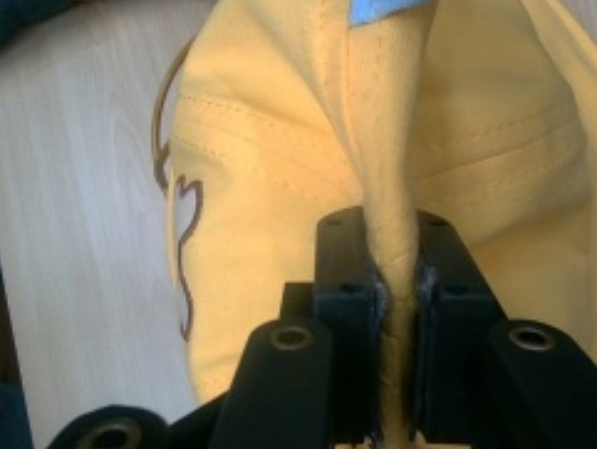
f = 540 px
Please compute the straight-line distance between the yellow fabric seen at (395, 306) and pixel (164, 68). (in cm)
45.9 cm
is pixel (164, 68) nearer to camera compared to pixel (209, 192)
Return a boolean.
false
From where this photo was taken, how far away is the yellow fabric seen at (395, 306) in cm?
8.9 cm
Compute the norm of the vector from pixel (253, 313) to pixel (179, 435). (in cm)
7.7 cm
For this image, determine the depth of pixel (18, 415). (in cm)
47.8 cm
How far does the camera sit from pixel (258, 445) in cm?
5.5 cm
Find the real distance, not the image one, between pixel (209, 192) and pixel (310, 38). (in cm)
6.4 cm
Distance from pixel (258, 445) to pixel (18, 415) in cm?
50.6 cm
